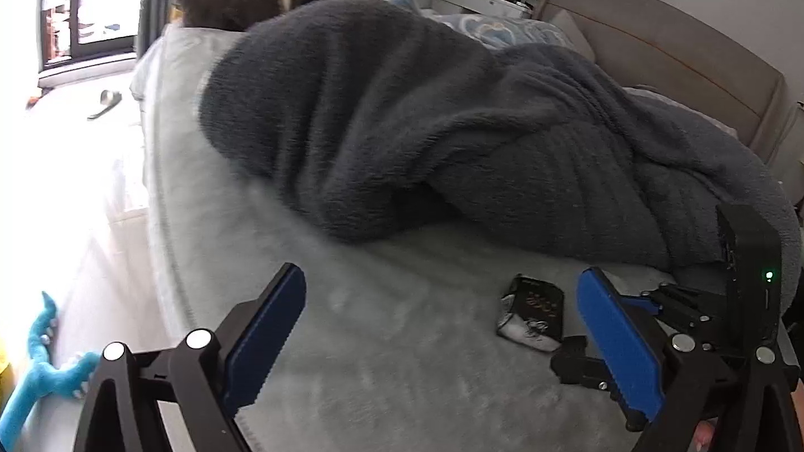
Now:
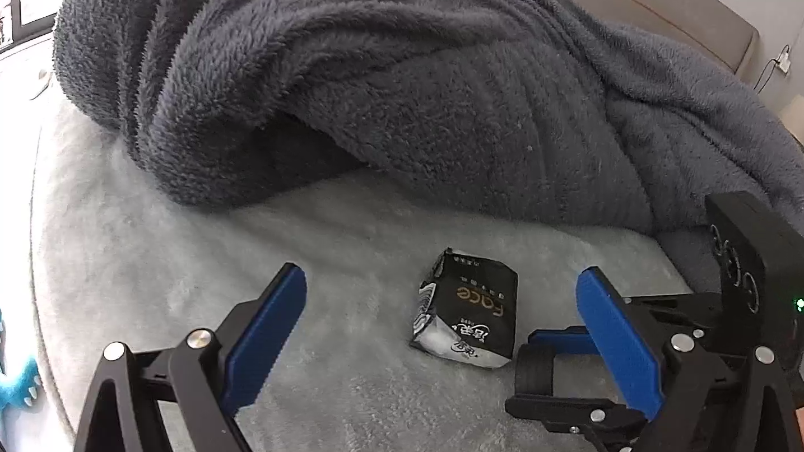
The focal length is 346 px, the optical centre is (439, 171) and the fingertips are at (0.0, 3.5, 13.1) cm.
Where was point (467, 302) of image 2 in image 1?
[533, 307]
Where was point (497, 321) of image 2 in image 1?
[552, 320]
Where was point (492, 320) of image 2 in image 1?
[549, 319]
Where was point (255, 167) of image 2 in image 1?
[391, 214]
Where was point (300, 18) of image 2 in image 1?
[443, 125]
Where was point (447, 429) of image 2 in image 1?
[521, 385]
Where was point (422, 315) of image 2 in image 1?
[506, 313]
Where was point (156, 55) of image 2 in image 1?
[325, 131]
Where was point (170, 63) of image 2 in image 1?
[342, 139]
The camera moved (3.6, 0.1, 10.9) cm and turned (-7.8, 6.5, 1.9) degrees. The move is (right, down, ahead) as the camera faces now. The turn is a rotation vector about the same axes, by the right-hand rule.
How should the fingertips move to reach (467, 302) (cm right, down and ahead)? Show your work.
Match in image 1: (533, 307)
Lens distortion: too large to triangulate
Estimated depth ≈ 18.7 cm
Right of the camera ≈ 1.6 cm
Down from the camera ≈ 7.5 cm
Offset = (right, down, depth) - fingertips = (1.6, 7.5, 18.7) - (0.0, 3.5, 13.1) = (1.6, 4.0, 5.6) cm
If I closed now, would that point be between the fingertips? no
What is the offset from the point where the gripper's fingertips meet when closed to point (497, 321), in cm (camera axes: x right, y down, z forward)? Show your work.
Match in image 1: (552, 320)
Lens distortion: too large to triangulate
Estimated depth ≈ 18.4 cm
Right of the camera ≈ 3.4 cm
Down from the camera ≈ 8.6 cm
Offset = (right, down, depth) - fingertips = (3.4, 8.6, 18.4) - (0.0, 3.5, 13.1) = (3.4, 5.1, 5.3) cm
If I closed now, would that point be between the fingertips? no
